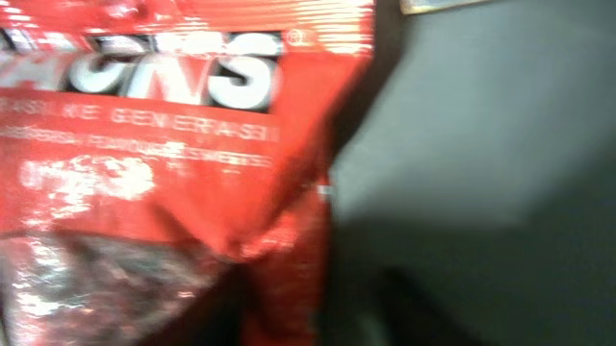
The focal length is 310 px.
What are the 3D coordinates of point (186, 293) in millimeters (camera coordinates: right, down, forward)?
(-35, 34, 87)

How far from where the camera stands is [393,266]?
9.3 centimetres

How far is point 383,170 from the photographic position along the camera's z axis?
0.298 feet

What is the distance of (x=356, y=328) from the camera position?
100mm

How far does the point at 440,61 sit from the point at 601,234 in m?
0.061

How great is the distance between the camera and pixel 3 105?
89 mm

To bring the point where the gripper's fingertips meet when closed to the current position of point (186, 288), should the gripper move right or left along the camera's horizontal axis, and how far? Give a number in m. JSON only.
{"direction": "left", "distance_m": 0.034}

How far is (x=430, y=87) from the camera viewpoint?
0.084 m

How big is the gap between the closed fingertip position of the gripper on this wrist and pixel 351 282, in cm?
1.4

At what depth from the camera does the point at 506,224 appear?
0.085m

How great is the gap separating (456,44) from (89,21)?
0.363 ft

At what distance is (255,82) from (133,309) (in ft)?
0.242

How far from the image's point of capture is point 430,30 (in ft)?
0.271

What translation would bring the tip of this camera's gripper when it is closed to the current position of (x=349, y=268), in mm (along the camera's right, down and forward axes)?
(13, -4, 2)

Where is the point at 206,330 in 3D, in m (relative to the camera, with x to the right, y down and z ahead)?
(-0.021, 0.032, 0.063)

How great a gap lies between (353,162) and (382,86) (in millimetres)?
23

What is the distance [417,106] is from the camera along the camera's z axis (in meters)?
0.086

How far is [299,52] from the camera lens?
89 mm

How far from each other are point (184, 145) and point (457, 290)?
88 mm

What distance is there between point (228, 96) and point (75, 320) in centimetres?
8.0

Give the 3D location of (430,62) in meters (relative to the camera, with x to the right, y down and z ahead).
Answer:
(0.032, -0.030, 0.084)
